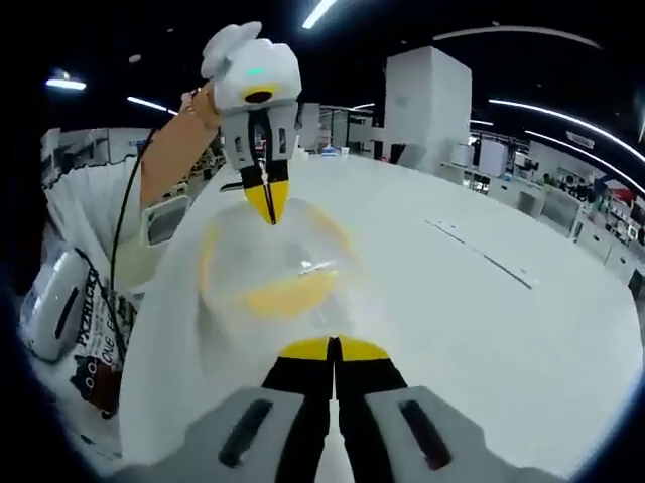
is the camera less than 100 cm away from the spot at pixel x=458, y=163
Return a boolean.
false
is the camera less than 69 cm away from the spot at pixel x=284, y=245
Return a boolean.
true
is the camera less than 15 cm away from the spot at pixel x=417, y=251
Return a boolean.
false
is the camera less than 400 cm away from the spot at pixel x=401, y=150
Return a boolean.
true
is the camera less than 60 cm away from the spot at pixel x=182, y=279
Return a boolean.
true
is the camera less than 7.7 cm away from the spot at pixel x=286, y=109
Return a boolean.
false
